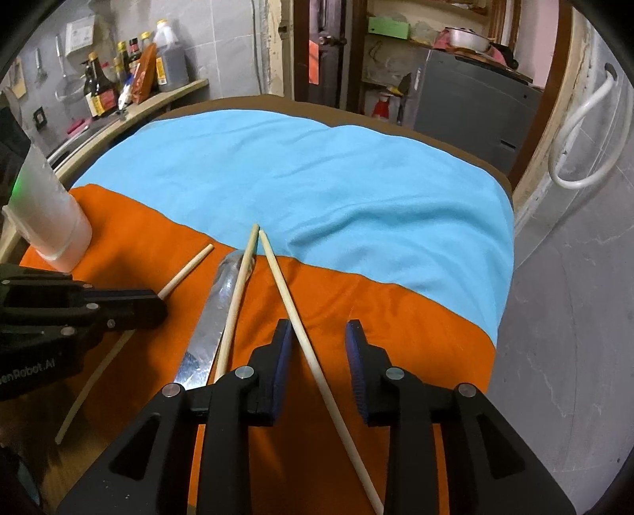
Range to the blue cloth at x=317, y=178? 0.171 metres
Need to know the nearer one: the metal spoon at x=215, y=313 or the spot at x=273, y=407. The spot at x=273, y=407
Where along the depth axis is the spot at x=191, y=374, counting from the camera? 0.106 metres
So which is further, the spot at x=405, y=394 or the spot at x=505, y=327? The spot at x=505, y=327
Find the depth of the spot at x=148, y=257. 0.145 metres
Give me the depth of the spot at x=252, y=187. 0.175 metres
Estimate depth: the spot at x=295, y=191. 0.168 metres
